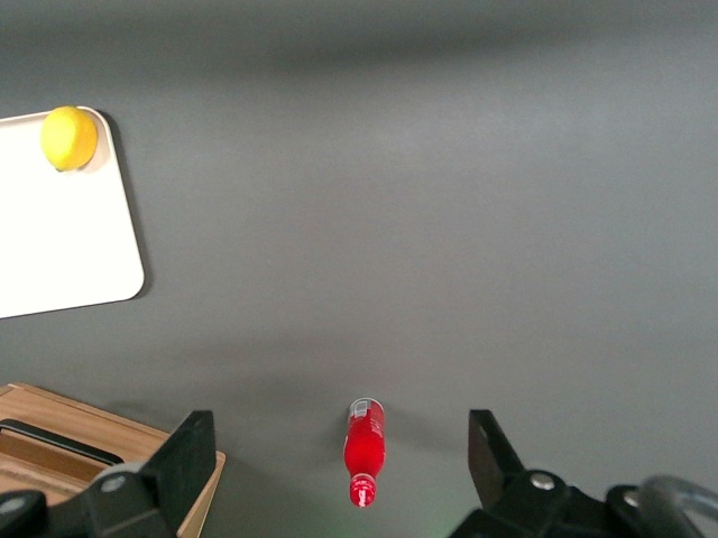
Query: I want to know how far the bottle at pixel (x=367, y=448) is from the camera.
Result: It's roughly 0.517 m from the lens.
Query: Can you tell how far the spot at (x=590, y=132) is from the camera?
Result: Close to 0.586 m.
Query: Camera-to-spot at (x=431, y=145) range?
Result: It's 0.590 m away.
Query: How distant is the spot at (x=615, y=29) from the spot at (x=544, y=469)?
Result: I'd say 0.634 m.
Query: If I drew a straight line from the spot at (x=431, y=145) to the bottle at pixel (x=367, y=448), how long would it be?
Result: Just about 0.402 m.
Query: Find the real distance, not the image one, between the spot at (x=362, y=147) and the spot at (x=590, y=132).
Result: Somewhere around 0.312 m.
